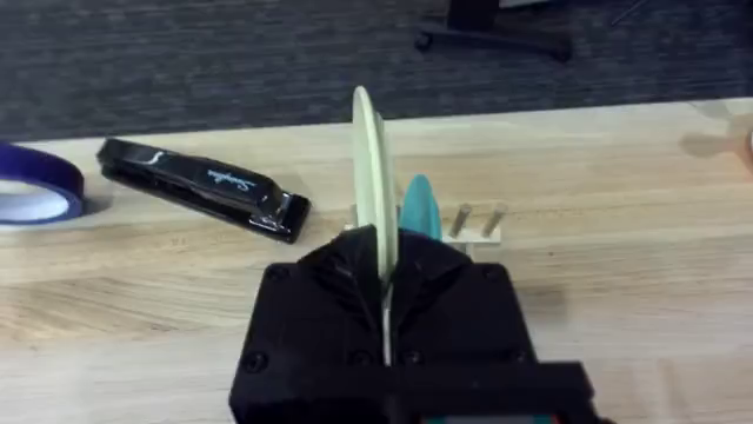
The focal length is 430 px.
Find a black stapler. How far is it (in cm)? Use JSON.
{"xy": [205, 184], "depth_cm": 31.7}
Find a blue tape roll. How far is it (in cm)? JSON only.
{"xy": [32, 166], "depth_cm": 30.3}
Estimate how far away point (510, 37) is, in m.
1.434
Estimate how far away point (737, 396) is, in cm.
31.4
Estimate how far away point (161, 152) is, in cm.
33.5
